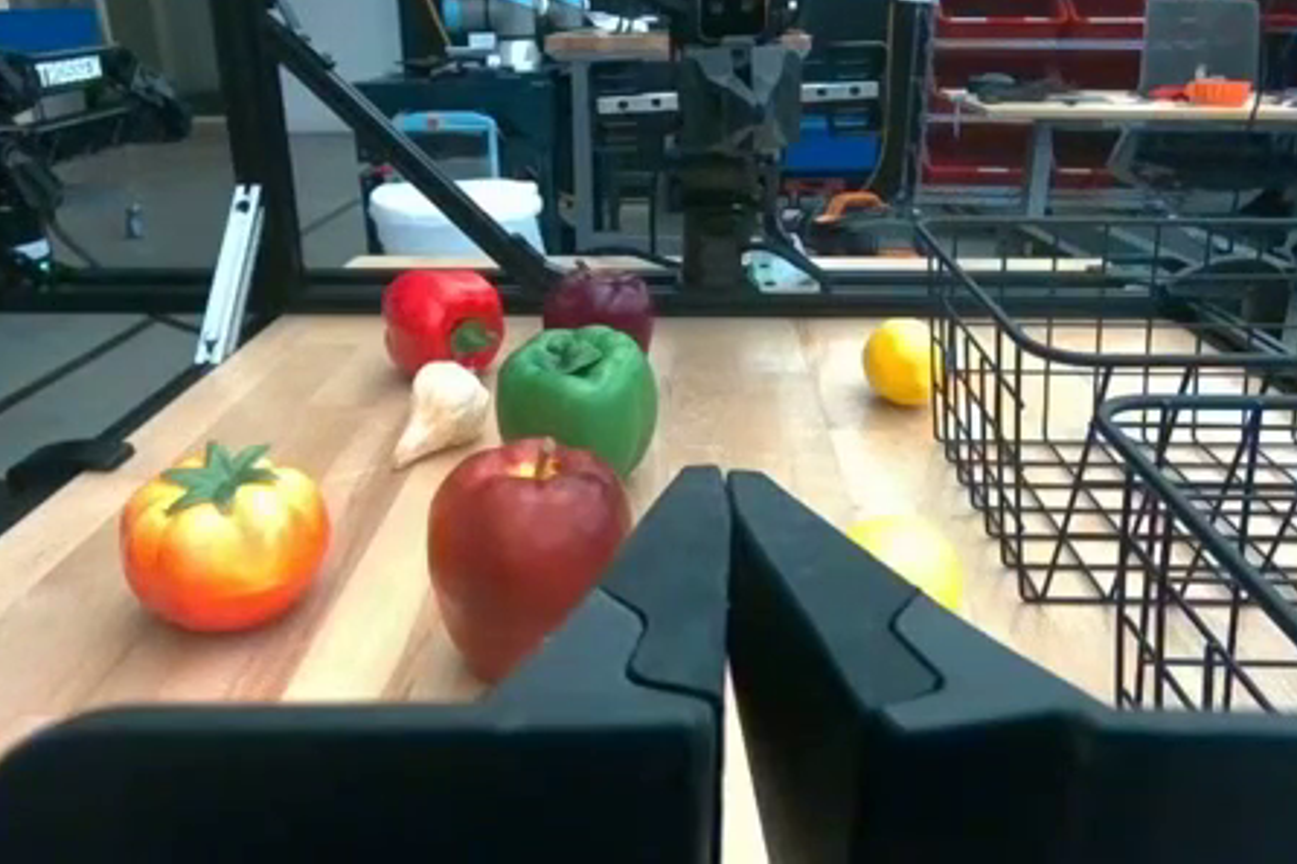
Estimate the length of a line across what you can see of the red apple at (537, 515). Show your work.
Actual size ~ 7.7 cm
Opposite edges: (442, 611), (596, 457)
Apparent size = sqrt((596 - 442)**2 + (611 - 457)**2) = 218 px
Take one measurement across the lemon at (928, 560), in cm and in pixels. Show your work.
Actual size ~ 4.1 cm
Opposite edges: (871, 518), (962, 585)
Apparent size = sqrt((962 - 871)**2 + (585 - 518)**2) = 113 px
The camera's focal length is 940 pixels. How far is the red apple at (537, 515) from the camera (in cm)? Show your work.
Distance from the camera = focal length * actual size / apparent size = 940 * 7.7 / 218 = 33.2 cm
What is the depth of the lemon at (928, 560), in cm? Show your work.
Distance from the camera = focal length * actual size / apparent size = 940 * 4.1 / 113 = 34.1 cm
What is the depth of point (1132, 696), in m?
0.345
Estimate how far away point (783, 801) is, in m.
0.078
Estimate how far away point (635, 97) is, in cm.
61.4
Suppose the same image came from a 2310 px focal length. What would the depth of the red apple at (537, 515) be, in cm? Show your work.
Distance from the camera = focal length * actual size / apparent size = 2310 * 7.7 / 218 = 81.6 cm
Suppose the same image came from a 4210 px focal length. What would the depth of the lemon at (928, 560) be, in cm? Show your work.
Distance from the camera = focal length * actual size / apparent size = 4210 * 4.1 / 113 = 152.8 cm
